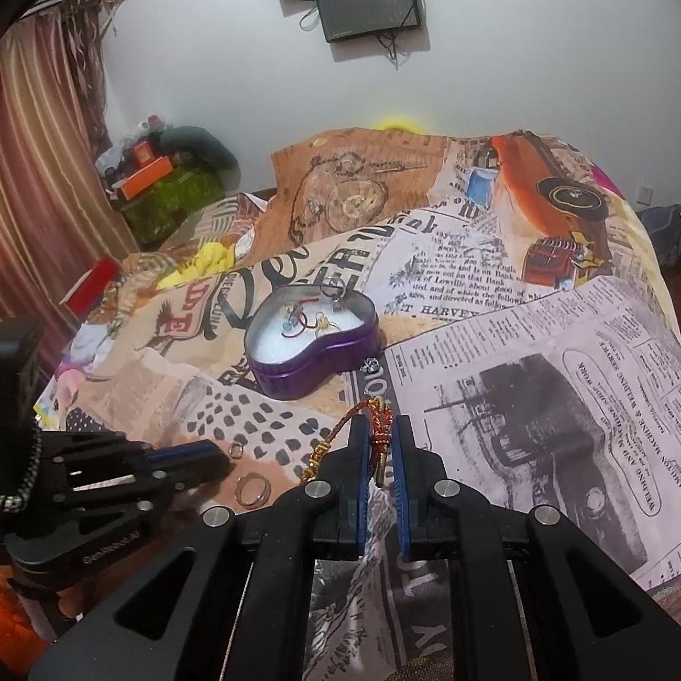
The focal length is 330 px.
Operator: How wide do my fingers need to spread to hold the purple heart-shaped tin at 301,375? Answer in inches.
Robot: 4.0in
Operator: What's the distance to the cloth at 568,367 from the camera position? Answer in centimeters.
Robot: 19.8cm
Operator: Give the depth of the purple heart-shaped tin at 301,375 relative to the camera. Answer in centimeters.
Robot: 21.4cm
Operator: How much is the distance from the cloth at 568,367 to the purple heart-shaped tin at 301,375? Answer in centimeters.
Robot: 18.6cm
